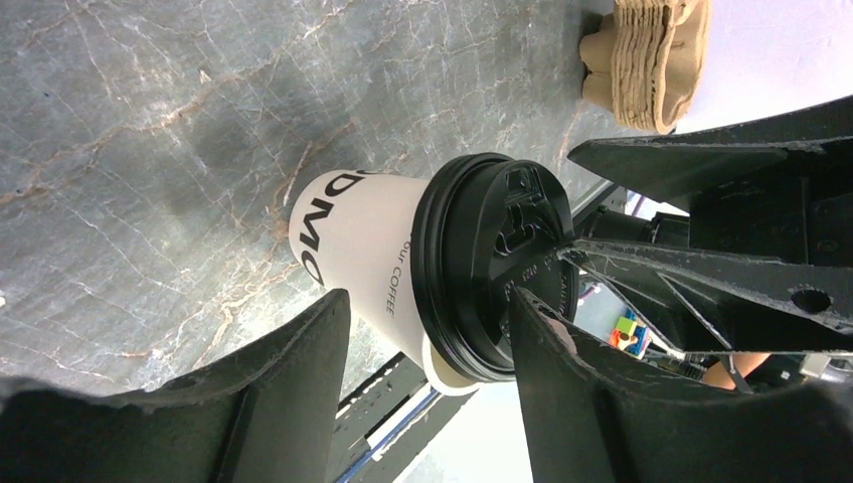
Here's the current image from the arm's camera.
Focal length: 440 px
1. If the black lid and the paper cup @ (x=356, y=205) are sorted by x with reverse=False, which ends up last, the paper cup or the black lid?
The black lid
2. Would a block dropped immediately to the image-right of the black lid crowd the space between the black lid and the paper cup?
No
